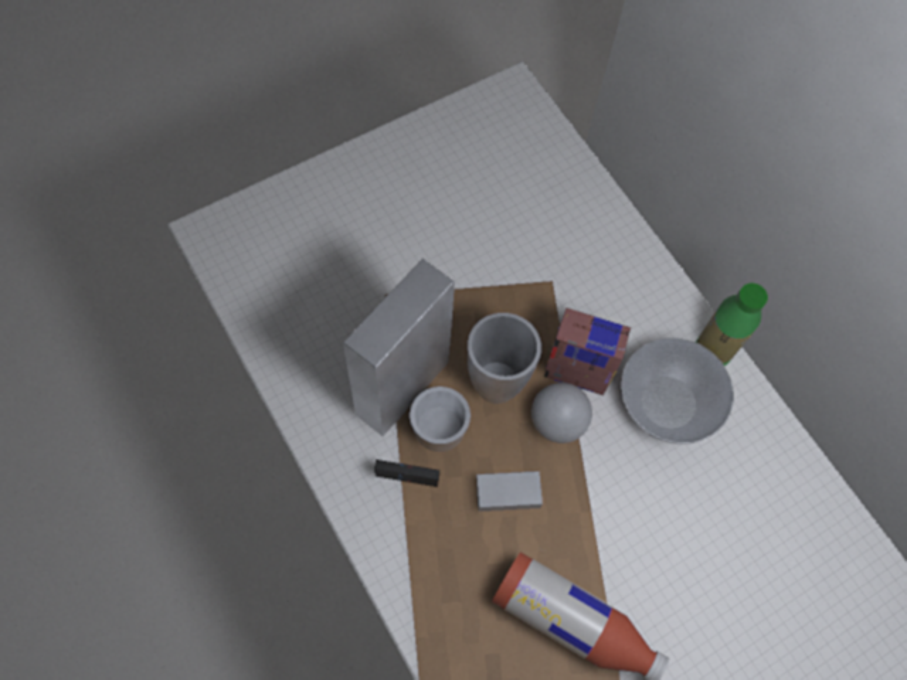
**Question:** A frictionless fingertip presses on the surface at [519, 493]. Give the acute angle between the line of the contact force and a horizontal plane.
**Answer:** ~90 degrees

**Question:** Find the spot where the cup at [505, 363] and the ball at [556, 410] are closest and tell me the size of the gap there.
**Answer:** ~0.017 meters

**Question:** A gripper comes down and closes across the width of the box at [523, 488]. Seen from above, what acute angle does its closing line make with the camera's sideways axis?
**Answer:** ~82 degrees

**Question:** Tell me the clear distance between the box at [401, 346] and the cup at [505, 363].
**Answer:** ~0.023 meters

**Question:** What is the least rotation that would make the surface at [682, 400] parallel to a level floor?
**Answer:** ~0 degrees

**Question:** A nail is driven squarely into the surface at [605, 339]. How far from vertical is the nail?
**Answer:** ~0 degrees

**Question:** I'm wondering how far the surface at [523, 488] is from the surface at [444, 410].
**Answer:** ~0.129 meters

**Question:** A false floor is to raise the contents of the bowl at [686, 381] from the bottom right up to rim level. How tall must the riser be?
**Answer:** ~0.042 meters

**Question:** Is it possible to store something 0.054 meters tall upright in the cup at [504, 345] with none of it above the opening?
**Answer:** yes

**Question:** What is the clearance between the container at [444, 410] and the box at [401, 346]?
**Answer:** ~0.010 meters

